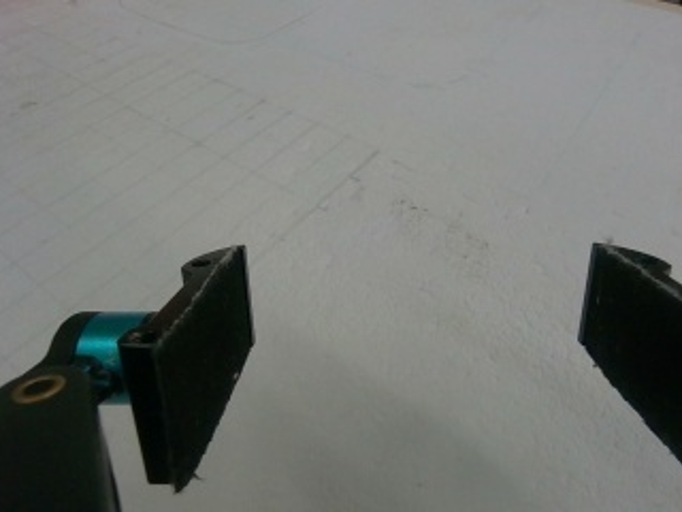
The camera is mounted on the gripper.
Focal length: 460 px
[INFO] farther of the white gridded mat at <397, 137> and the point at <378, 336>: The white gridded mat at <397, 137>
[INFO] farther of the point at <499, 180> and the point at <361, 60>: The point at <361, 60>
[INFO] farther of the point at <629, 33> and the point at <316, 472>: The point at <629, 33>
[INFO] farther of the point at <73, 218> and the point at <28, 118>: The point at <28, 118>
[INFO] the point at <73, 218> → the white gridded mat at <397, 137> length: 15.3 centimetres
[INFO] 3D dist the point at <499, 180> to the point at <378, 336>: 10.0 centimetres
